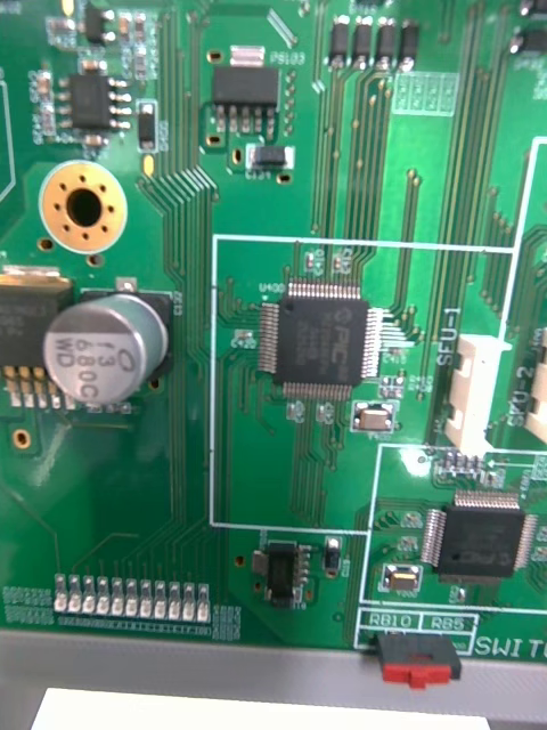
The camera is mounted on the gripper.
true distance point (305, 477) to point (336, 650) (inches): 1.1
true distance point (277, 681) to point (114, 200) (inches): 2.7
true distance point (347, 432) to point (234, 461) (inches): 0.6
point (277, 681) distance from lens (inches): 2.5
